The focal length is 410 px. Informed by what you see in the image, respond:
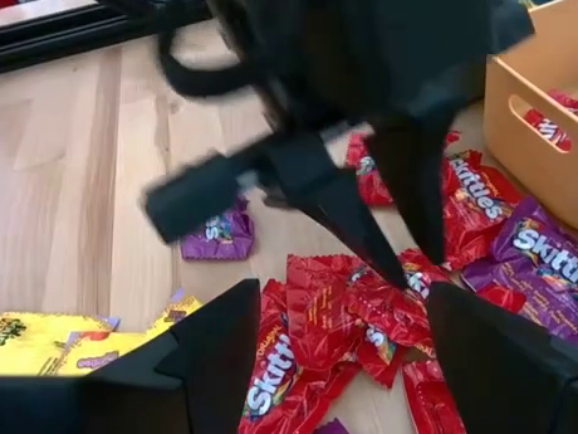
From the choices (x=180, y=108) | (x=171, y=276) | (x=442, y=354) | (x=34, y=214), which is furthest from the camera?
(x=180, y=108)

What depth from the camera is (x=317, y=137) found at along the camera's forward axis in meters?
0.160

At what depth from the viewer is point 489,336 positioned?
2.96 inches

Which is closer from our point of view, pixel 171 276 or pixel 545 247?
pixel 545 247

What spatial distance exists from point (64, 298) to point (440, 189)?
245 millimetres

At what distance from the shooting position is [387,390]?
207 mm

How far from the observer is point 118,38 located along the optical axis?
1.577 ft

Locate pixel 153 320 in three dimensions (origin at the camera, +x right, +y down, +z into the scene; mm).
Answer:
(-83, 64, 256)

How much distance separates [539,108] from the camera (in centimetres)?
20.9

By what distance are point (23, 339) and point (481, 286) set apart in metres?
0.268

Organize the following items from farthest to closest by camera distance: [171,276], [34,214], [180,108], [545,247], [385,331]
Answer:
[180,108] > [34,214] > [171,276] > [545,247] > [385,331]

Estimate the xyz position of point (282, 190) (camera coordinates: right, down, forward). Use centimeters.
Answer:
(-0.2, -1.0, 15.8)

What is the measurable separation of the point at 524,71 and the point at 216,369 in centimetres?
30.2

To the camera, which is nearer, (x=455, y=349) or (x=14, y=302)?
(x=455, y=349)

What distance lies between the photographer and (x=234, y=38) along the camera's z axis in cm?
16.3

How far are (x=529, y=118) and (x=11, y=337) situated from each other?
0.346 metres

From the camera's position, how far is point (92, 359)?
233 millimetres

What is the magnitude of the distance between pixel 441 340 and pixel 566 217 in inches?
7.54

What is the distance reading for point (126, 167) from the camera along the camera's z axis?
0.347 meters

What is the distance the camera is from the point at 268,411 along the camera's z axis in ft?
0.651

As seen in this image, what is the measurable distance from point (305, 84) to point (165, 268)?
0.174 m

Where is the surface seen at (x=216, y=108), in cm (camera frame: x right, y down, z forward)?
(-6.5, -9.8, 37.8)

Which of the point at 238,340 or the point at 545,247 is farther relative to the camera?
the point at 545,247
